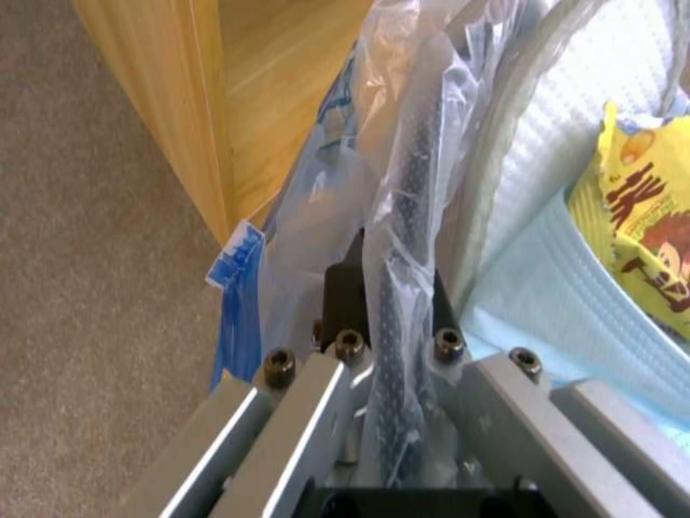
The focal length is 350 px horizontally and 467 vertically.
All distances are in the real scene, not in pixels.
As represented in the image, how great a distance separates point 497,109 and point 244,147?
0.372 m

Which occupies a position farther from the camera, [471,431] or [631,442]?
[471,431]

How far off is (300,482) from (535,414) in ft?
0.161

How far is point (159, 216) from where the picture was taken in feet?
1.599

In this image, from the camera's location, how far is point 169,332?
0.450 meters

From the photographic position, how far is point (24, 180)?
0.463m

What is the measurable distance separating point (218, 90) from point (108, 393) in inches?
13.03

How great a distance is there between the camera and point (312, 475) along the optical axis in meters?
0.074

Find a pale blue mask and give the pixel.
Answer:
(568, 302)

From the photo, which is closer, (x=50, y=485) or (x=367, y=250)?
(x=367, y=250)

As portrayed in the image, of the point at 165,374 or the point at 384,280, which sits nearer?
the point at 384,280

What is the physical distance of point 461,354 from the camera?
0.322ft

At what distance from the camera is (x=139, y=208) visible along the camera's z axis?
484mm

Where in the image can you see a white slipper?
(576,142)

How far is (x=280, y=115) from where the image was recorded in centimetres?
47.4

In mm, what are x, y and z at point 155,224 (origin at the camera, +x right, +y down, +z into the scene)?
(-262, -38, 484)

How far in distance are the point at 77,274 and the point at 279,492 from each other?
0.508 meters

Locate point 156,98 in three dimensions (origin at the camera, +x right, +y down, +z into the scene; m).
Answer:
(-0.196, -0.127, 0.363)

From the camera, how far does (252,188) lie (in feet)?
1.423
